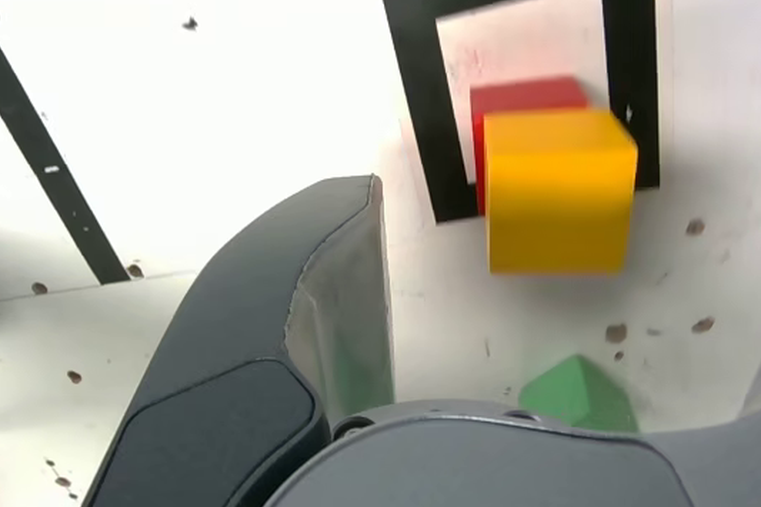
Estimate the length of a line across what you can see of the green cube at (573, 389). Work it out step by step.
Actual size ~ 4.9 cm
Edges: (536, 377), (632, 409)
Size in pixels = sqrt((632 - 536)**2 + (409 - 377)**2) = 101 px
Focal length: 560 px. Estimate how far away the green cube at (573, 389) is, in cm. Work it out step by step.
Distance from the camera = focal length * actual size / size in pixels = 560 * 4.9 / 101 = 27.2 cm
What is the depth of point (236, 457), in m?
0.063
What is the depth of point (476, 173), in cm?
23.0
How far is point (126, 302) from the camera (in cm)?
31.0
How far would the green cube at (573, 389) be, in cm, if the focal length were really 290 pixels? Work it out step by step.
Distance from the camera = focal length * actual size / size in pixels = 290 * 4.9 / 101 = 14.1 cm
